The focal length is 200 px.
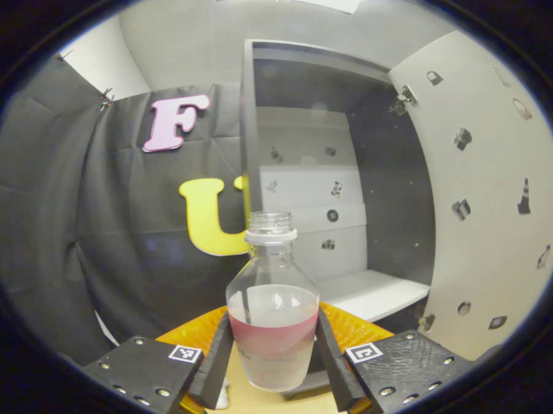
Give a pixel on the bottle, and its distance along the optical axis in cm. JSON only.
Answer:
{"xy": [273, 314], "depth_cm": 9.6}

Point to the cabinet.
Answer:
(366, 292)

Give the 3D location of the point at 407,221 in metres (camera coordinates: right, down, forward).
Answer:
(0.182, 0.022, 0.227)

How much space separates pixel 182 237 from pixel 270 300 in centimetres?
40.4

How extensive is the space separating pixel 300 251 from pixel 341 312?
18.3cm

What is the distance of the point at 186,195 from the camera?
1.443ft

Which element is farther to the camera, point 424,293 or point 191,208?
point 191,208

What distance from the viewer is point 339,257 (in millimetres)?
314

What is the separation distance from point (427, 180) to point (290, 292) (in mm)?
221

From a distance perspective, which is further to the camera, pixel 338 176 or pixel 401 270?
pixel 338 176

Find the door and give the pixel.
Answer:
[486,192]

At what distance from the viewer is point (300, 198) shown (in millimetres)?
306

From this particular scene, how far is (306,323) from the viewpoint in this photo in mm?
101

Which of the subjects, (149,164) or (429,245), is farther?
(149,164)

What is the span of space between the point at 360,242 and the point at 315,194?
0.426ft

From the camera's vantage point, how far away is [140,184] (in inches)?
16.45

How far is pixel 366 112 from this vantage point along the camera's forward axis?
0.28 metres

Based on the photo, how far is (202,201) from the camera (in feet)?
1.46

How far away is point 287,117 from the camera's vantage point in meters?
0.31

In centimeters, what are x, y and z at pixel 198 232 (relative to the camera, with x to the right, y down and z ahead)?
(-18.6, 7.1, 43.8)
